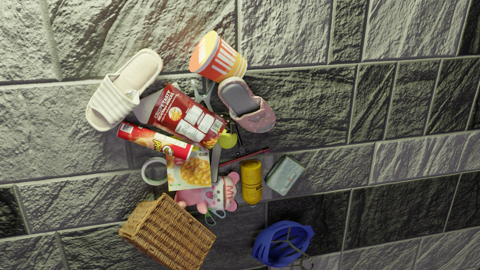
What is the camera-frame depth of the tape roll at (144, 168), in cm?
109.4
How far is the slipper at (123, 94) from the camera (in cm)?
94.6
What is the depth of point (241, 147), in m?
1.098
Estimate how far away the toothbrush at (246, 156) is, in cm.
114.3
